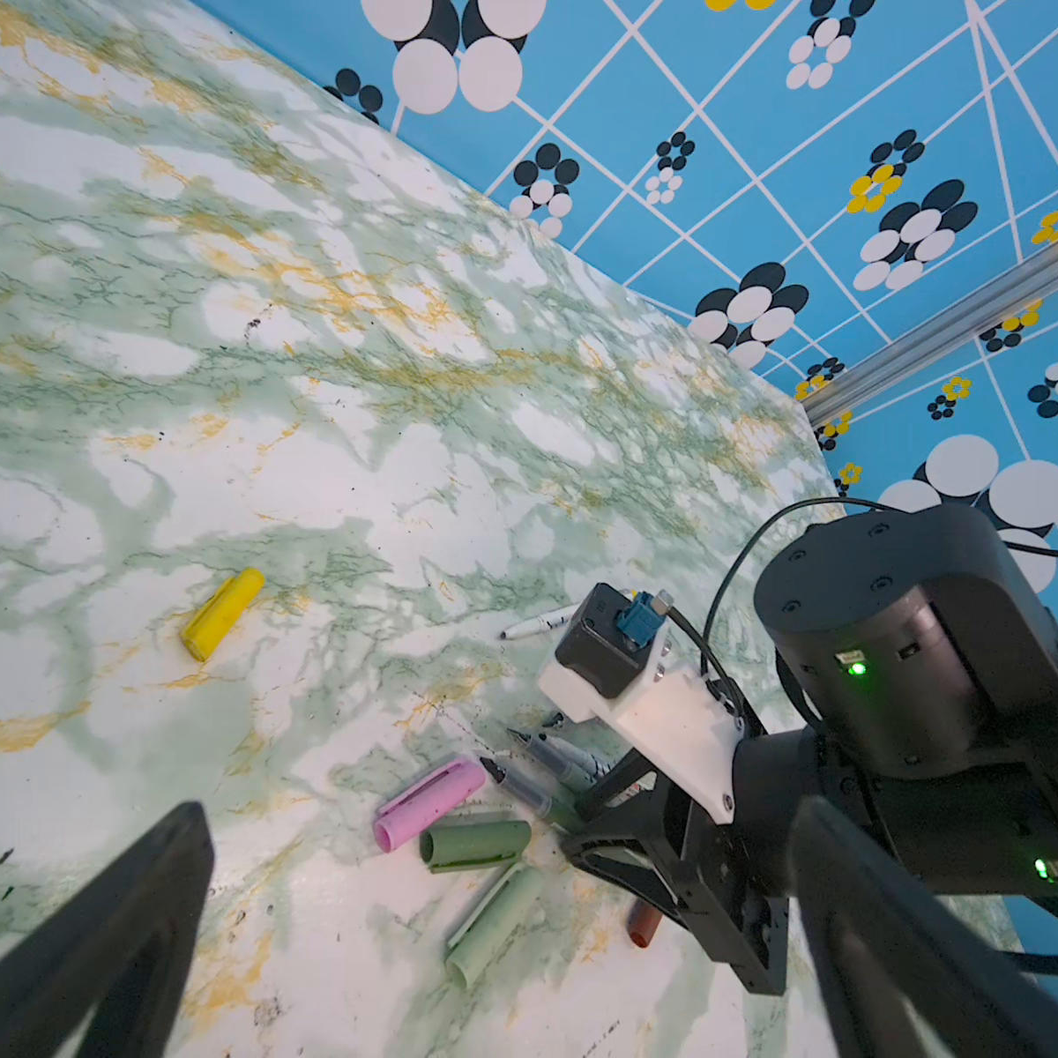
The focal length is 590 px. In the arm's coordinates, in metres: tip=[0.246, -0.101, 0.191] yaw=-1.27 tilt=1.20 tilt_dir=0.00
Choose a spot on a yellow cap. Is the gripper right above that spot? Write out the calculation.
Yellow cap: at (222, 612)
Going straight down, the gripper lands at: (182, 900)
Error right in the image ≈ -0.015 m (measured parallel to the ground, though from here the point appears right of the landing spot)
Error up in the image ≈ 0.095 m
Image right, in the arm's axes = (cos(yaw), sin(yaw)) = (cos(-1.27), sin(-1.27)) = (0.296, -0.955)
Image up, in the arm's axes = (-sin(yaw), cos(yaw)) = (0.955, 0.296)
Move = error right · image right + error up · image up = -0.015 · (0.296, -0.955) + 0.095 · (0.955, 0.296) = (0.086, 0.042) m
Target = tip + move = (0.246, -0.101) + (0.086, 0.042) = (0.332, -0.059) m
Length of the move = √(0.086² + 0.042²) = 0.096 m
Lined up (within 0.02 m)? 0.096 ≥ 0.02, so no
